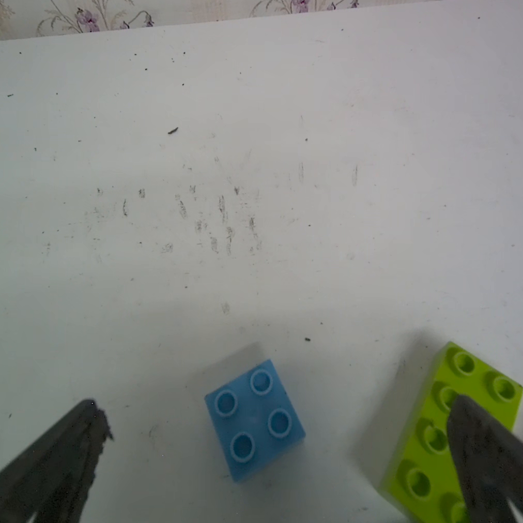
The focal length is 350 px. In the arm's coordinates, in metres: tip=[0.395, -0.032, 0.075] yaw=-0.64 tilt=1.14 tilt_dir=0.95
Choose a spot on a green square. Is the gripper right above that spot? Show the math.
Green square: at (420, 484)
Going straight down, the gripper lands at: (282, 442)
Error right in the image ≈ 0.050 m
Error up in the image ≈ -0.012 m
Image right, in the arm's axes = (cos(yaw), sin(yaw)) = (cos(-0.64), sin(-0.64)) = (0.802, -0.597)
Image up, in the arm's axes = (-sin(yaw), cos(yaw)) = (0.597, 0.802)
Move = error right × image right + error up × image up = 0.050 × (0.802, -0.597) + (-0.012) × (0.597, 0.802) = (0.033, -0.039) m
New position = tip + move = (0.395, -0.032) + (0.033, -0.039) = (0.428, -0.071) m
Length of the move = √(0.033² + (-0.039)²) = 0.051 m
Lined up (within 0.02 m)? 0.051 ≥ 0.02, so no
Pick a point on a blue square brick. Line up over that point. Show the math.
Blue square brick: at (251, 411)
Going straight down, the gripper lands at: (282, 442)
Error right in the image ≈ -0.012 m
Error up in the image ≈ 0.011 m
Image right, in the arm's axes = (cos(yaw), sin(yaw)) = (cos(-0.64), sin(-0.64)) = (0.802, -0.597)
Image up, in the arm's axes = (-sin(yaw), cos(yaw)) = (0.597, 0.802)
Move = error right × image right + error up × image up = -0.012 × (0.802, -0.597) + 0.011 × (0.597, 0.802) = (-0.003, 0.016) m
New position = tip + move = (0.395, -0.032) + (-0.003, 0.016) = (0.392, -0.016) m
Length of the move = √((-0.003)² + 0.016²) = 0.016 m
Lined up already (within 0.02 m)? 0.016 < 0.02, so yes
